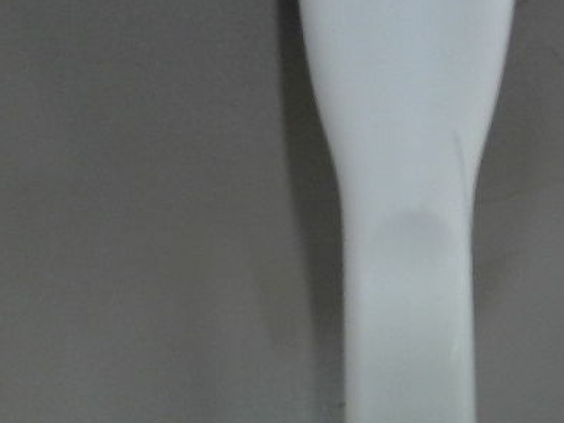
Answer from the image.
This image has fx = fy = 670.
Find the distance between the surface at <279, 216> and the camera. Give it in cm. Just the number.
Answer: 18.2
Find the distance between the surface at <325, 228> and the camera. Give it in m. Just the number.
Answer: 0.182
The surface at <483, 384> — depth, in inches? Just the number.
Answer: 7.6
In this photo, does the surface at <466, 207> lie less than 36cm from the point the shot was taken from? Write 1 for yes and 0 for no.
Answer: 1
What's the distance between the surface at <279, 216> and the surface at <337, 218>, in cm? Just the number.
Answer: 1.6
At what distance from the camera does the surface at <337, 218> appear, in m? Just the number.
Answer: 0.181
